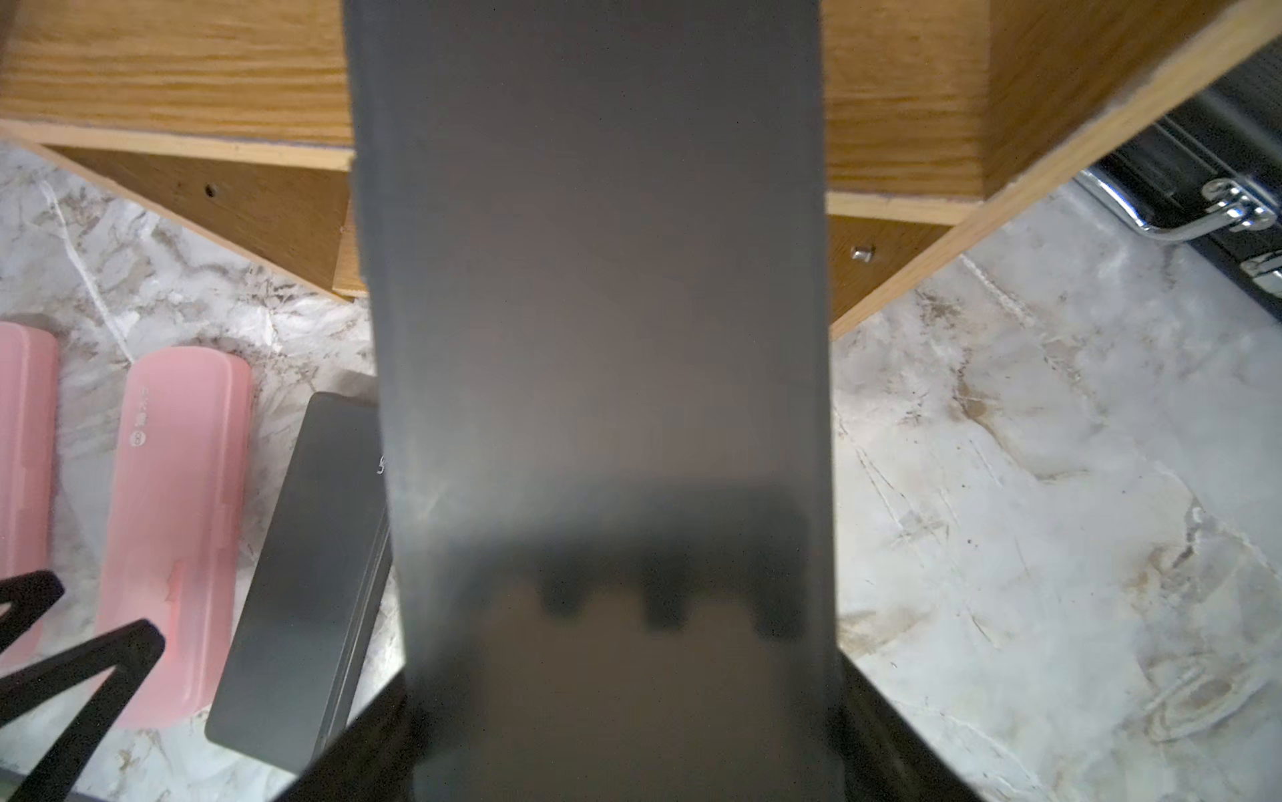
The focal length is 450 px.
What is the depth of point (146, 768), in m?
0.28
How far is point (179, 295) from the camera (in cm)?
32.3
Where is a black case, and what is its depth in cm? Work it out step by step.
Pixel: (282, 703)
Endpoints: (258, 565), (379, 603)
Apparent size = √((379 - 258)² + (603 - 565)²) = 127 px
Actual size ≈ 7.5 cm
Depth = focal length × actual size / apparent size = 450 × 7.5 / 127 = 26.6 cm
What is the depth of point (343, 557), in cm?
26.5
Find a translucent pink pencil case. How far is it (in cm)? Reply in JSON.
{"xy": [189, 391], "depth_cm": 29.3}
